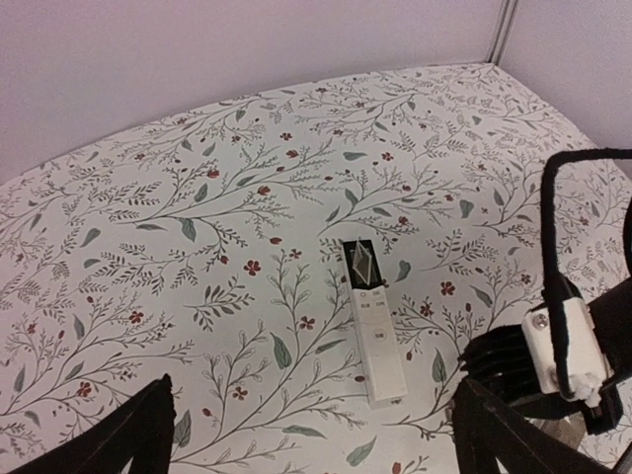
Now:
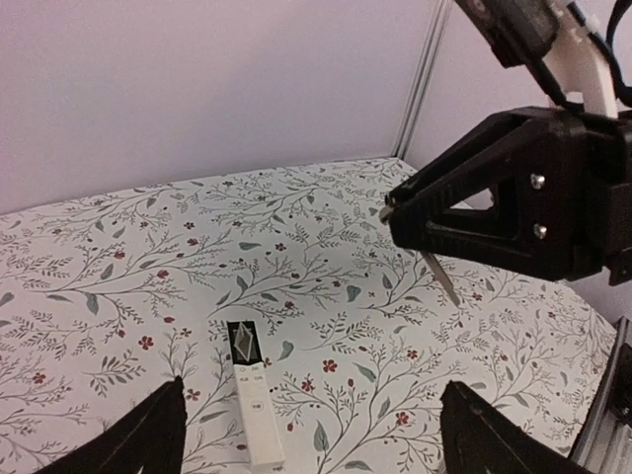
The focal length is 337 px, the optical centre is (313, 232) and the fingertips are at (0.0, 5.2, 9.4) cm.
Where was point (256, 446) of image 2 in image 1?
[379, 380]
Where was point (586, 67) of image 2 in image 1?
out of view
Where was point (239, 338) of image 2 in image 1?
[357, 259]
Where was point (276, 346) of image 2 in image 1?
[392, 266]
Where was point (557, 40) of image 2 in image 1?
out of view
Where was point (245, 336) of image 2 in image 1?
[363, 256]
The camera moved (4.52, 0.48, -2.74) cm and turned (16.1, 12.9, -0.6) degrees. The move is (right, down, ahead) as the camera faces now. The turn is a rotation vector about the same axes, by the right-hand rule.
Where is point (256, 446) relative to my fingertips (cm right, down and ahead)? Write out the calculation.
Match in image 1: (379, 380)
Lens distortion: too large to triangulate
Depth ~ 23.4 cm
Right of the camera ~ -4.6 cm
Down from the camera ~ 17.4 cm
Offset = (right, down, depth) - fingertips = (-4.6, 17.4, 23.4) - (0.0, 5.2, 9.4) = (-4.6, 12.2, 14.0) cm
If I closed now, would that point be between the fingertips? no
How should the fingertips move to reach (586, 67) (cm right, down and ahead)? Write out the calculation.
Match in image 1: out of view, so can't triangulate
Depth ~ 9.3 cm
Right of the camera ~ 11.0 cm
Down from the camera ~ -6.6 cm
Offset = (right, down, depth) - fingertips = (11.0, -6.6, 9.3) - (0.0, 5.2, 9.4) = (11.0, -11.8, -0.1) cm
If I closed now, would that point be between the fingertips? no
